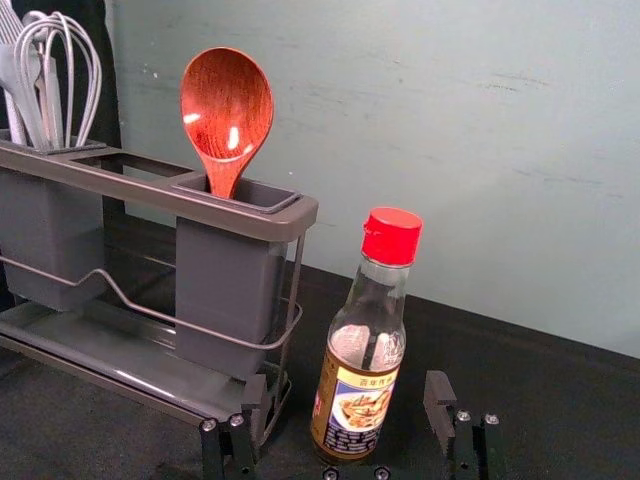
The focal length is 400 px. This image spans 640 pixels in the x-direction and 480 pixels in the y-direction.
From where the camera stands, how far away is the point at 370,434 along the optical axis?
0.790ft

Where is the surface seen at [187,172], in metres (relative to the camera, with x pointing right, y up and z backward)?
(-0.088, 0.046, -0.263)

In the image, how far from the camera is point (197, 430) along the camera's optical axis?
0.26 meters

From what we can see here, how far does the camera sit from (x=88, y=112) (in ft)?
0.85

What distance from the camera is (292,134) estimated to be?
0.78 meters

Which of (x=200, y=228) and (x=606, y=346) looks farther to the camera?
(x=606, y=346)

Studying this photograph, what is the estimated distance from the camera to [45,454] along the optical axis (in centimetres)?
23.5

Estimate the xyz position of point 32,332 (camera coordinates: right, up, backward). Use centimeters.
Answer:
(-22.6, -7.2, -30.7)

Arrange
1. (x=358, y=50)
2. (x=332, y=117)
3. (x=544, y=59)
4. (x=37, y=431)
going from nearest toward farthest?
(x=37, y=431) < (x=544, y=59) < (x=358, y=50) < (x=332, y=117)

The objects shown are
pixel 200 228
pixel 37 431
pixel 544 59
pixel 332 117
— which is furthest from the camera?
pixel 332 117

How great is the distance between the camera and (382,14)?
66.3cm

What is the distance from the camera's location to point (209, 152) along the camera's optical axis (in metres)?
0.25

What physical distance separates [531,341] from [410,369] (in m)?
0.16

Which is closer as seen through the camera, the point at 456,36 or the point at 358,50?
the point at 456,36

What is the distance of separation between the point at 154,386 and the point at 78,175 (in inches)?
5.92

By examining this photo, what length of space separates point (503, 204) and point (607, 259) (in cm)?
20.3

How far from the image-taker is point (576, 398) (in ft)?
1.18

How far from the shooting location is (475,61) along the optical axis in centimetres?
64.7

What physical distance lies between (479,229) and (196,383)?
60.7 cm

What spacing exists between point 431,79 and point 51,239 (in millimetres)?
621

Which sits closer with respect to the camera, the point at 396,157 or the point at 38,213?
the point at 38,213

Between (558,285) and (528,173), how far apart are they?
22.1 centimetres

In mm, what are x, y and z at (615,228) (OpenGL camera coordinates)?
(508, 21, -669)
